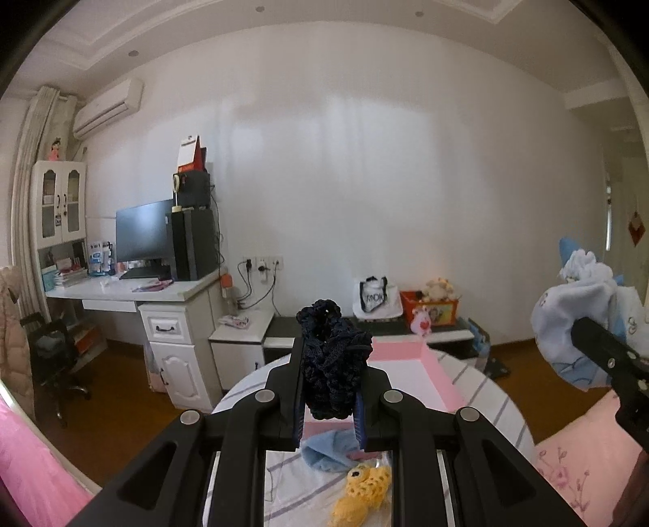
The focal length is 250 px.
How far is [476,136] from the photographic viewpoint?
61.08 inches

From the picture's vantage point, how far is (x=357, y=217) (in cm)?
172.9

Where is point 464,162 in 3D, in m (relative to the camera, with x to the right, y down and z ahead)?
(1.032, -0.936, 1.618)

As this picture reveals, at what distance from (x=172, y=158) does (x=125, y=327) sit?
5.322 ft

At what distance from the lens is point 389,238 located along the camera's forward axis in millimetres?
1769

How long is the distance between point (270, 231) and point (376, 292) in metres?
0.831

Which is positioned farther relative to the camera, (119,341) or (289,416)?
(119,341)

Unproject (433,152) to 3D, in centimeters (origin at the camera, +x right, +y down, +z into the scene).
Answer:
(76.5, -97.4, 160.2)

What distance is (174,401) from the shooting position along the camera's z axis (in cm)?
142.9

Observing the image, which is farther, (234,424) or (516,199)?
(516,199)

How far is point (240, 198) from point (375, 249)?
1.017 metres

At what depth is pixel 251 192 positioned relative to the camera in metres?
1.669

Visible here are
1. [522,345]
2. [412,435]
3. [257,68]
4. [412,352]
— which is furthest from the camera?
[522,345]

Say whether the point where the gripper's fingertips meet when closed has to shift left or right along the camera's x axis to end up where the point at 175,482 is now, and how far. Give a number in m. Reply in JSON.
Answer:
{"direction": "left", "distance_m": 0.039}

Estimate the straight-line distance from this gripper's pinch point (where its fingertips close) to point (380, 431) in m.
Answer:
0.062

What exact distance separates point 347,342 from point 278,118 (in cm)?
189.8

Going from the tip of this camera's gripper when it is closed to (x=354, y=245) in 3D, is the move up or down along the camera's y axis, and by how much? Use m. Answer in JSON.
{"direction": "up", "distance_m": 0.311}

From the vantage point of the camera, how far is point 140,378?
62.01 inches

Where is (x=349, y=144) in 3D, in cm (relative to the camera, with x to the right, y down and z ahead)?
(14.1, -97.2, 159.0)

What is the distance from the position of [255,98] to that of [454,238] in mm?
1818

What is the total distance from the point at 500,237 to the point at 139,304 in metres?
2.654

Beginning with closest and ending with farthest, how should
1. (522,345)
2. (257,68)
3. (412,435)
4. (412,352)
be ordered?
(412,435) → (412,352) → (257,68) → (522,345)

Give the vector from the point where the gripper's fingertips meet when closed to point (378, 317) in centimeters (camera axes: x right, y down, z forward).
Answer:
(32.0, 16.9, 152.5)

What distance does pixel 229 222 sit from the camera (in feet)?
5.639

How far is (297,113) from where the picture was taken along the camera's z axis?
151.8cm

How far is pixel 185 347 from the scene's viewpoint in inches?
51.66
